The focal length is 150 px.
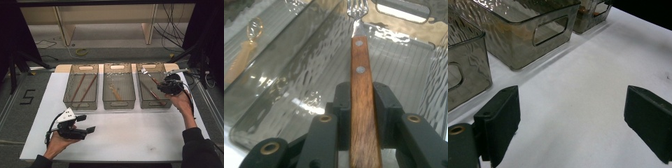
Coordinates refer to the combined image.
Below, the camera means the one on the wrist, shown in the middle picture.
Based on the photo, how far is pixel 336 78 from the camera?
23.1cm

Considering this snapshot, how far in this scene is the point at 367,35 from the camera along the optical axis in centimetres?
26.9

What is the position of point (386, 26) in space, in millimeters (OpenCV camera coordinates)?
(92, -105, 269)

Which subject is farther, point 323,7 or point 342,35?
point 342,35

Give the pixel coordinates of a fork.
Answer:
(360,105)

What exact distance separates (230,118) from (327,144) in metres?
0.15

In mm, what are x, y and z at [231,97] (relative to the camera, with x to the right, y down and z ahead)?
(-98, 13, 151)

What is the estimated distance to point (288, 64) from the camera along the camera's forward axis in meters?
0.21

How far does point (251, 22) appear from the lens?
28.0 centimetres

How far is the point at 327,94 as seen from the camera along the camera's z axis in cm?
21.8

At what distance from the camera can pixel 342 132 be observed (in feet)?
0.24

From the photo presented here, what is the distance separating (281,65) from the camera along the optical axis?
7.83 inches

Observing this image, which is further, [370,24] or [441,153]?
[370,24]

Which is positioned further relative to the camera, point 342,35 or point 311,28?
point 342,35

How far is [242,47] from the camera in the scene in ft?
0.84

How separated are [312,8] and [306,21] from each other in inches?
0.71

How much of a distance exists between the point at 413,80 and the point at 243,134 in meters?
0.22

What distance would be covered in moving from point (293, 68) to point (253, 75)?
0.06 meters
